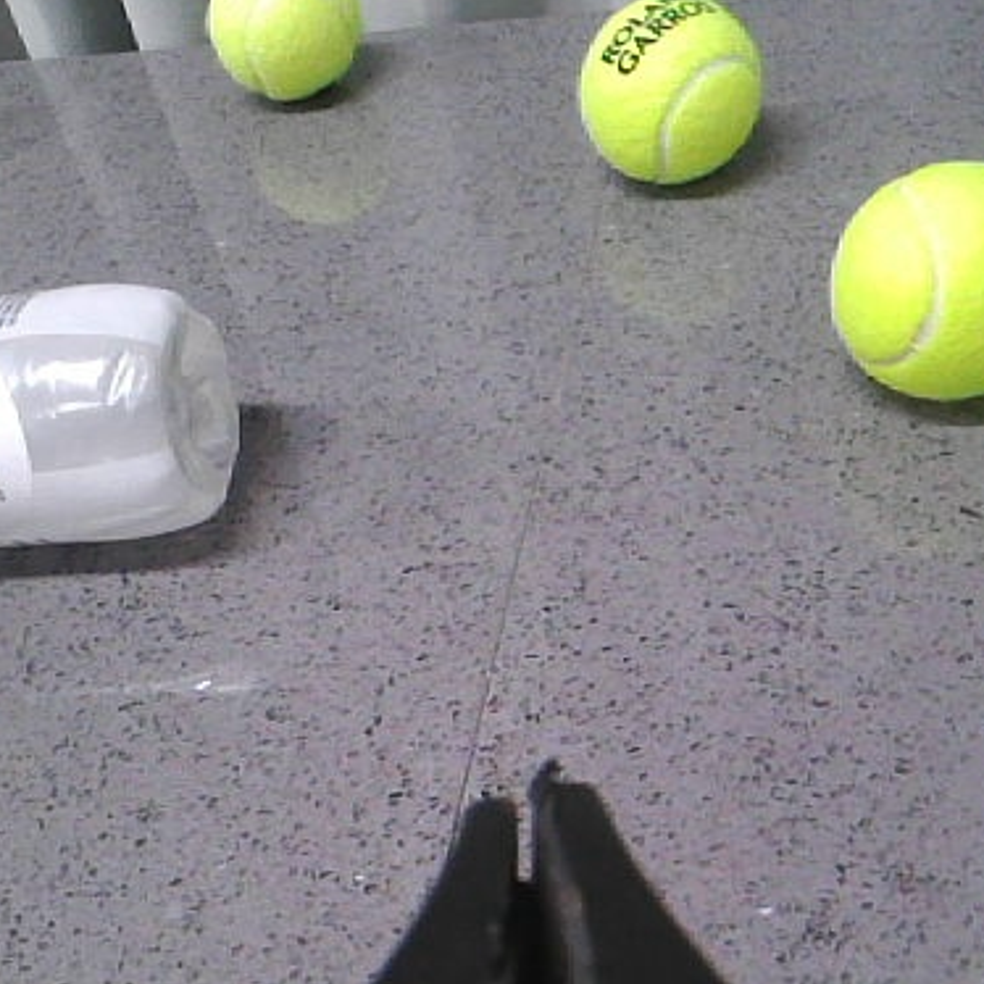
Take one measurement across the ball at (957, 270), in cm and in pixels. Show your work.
True size ≈ 6.5 cm
Endpoints: (957, 161), (957, 398)
Apparent size = 398 − 161 = 237 px
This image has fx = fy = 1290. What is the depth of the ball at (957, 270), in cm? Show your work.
Distance = focal length × true size / apparent size = 1290 × 6.5 / 237 = 35.4 cm
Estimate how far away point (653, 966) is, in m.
0.083
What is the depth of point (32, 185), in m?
0.589
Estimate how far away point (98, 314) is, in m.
0.365
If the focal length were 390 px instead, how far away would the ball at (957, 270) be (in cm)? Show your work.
Distance = focal length × true size / apparent size = 390 × 6.5 / 237 = 10.7 cm
